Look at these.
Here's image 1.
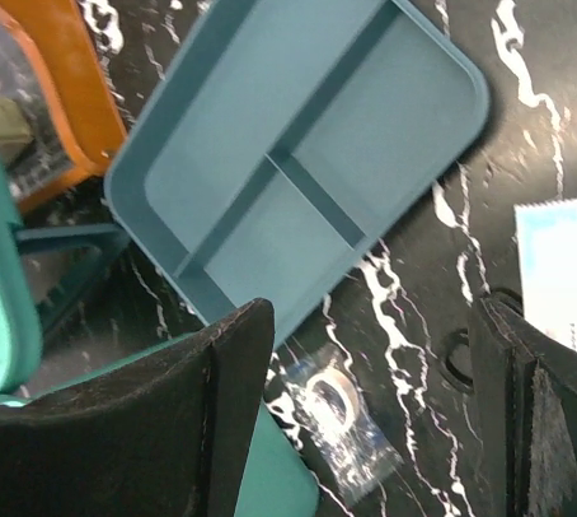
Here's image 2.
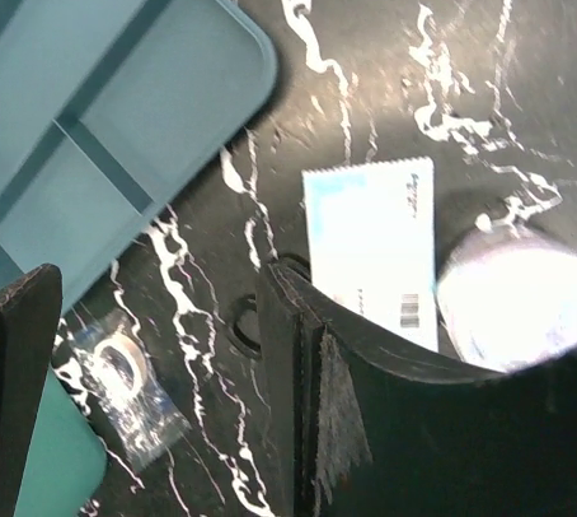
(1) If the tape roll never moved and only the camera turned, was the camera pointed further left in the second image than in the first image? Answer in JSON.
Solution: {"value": "no"}
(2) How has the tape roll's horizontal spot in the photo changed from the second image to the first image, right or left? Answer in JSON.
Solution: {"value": "right"}
